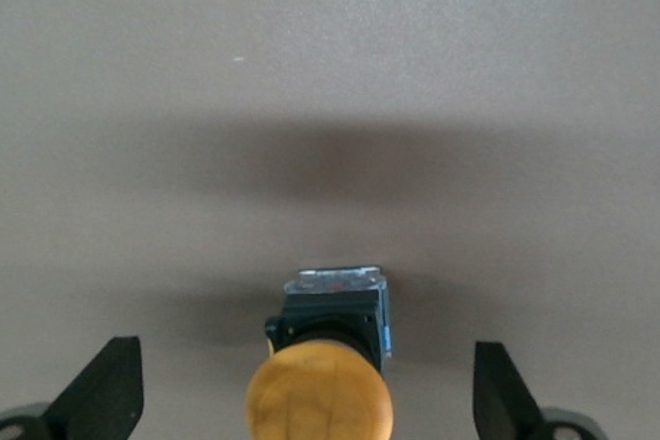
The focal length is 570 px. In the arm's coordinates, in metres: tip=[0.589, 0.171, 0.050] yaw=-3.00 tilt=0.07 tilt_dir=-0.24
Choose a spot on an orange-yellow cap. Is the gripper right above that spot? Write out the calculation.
Orange-yellow cap: pixel (319, 412)
Spot straight below the gripper: (313, 355)
Gap right in the image ≈ 0.005 m
Gap up in the image ≈ -0.004 m
Image right, in the arm's axes = (cos(yaw), sin(yaw)) = (cos(-3.00), sin(-3.00)) = (-0.990, -0.141)
Image up, in the arm's axes = (-sin(yaw), cos(yaw)) = (0.141, -0.990)
Move = gap right · image right + gap up · image up = 0.005 · (-0.990, -0.141) + (-0.004) · (0.141, -0.990) = (-0.006, 0.003) m
New position = tip + move = (0.589, 0.171) + (-0.006, 0.003) = (0.583, 0.174) m
Distance to move = √((-0.006)² + 0.003²) = 0.007 m
Lined up (within 0.02 m)? 0.007 < 0.02, so yes
